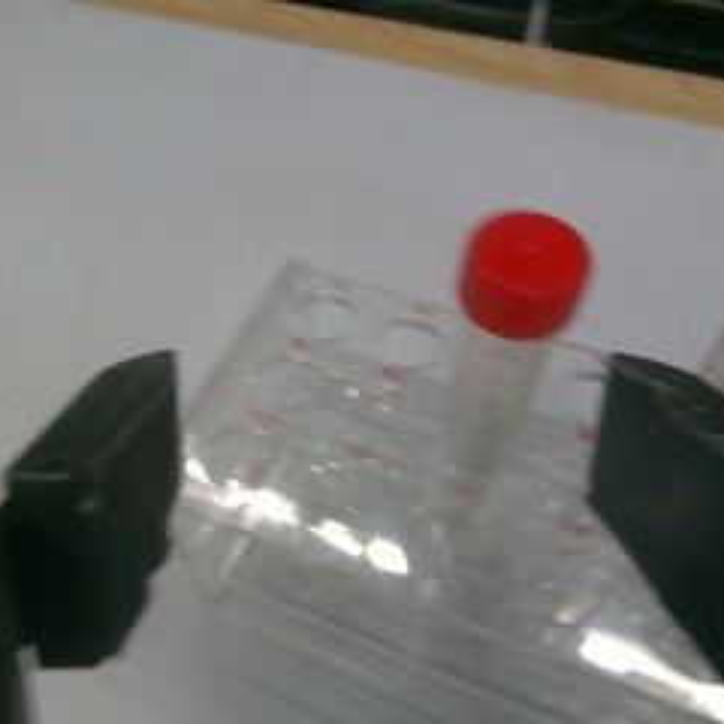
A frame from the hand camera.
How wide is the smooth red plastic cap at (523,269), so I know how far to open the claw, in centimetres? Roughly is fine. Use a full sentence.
From the image, the width of the smooth red plastic cap at (523,269) is estimated at 2 cm.
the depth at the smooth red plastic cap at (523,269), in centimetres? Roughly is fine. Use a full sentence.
From the viewpoint of this photo, the smooth red plastic cap at (523,269) is 10 cm away.
